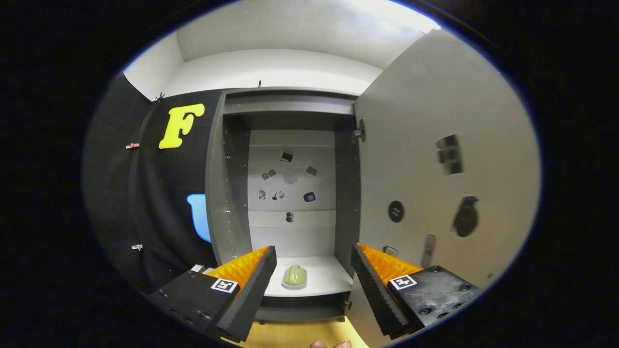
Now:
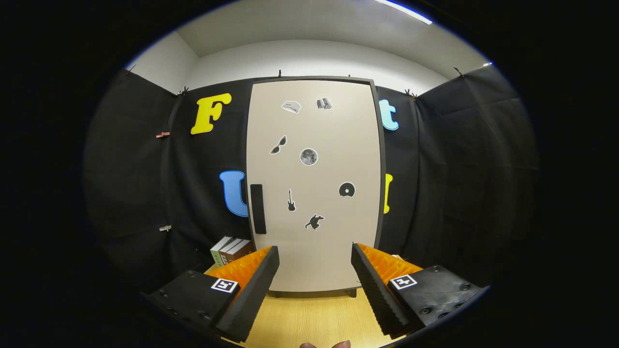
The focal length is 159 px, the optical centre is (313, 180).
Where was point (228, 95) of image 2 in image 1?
[201, 107]
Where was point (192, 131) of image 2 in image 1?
[160, 145]
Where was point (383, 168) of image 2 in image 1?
moved
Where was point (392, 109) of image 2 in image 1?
hidden
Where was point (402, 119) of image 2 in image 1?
hidden
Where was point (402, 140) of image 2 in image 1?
hidden
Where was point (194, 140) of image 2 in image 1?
[162, 156]
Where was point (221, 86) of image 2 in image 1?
[196, 95]
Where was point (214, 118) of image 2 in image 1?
[184, 131]
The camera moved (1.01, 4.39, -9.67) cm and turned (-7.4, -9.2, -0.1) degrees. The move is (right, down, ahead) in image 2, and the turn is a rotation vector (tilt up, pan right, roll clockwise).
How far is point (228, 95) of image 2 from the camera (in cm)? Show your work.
In image 1: (201, 107)
Lens distortion: too large to triangulate
Estimated depth: about 74.8 cm
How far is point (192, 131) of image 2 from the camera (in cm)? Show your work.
In image 1: (160, 145)
Lens distortion: too large to triangulate
Estimated depth: about 74.4 cm
